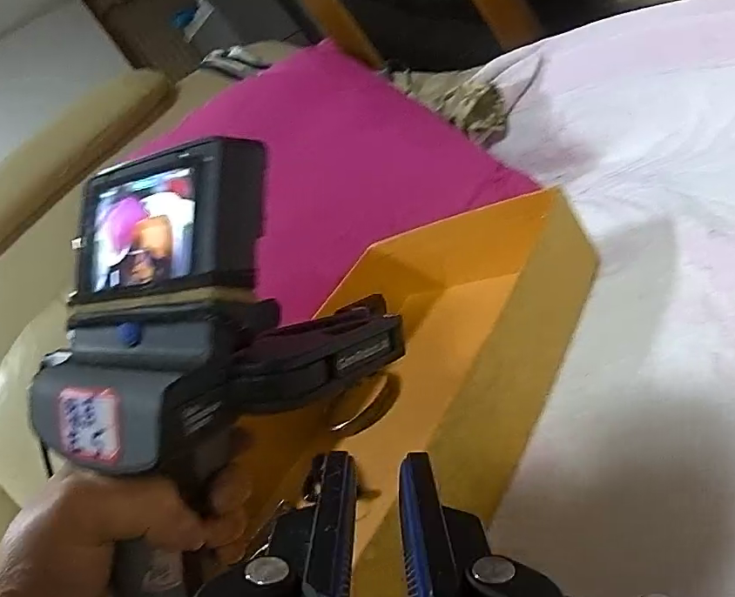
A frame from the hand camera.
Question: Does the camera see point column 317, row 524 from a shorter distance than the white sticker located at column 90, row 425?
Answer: yes

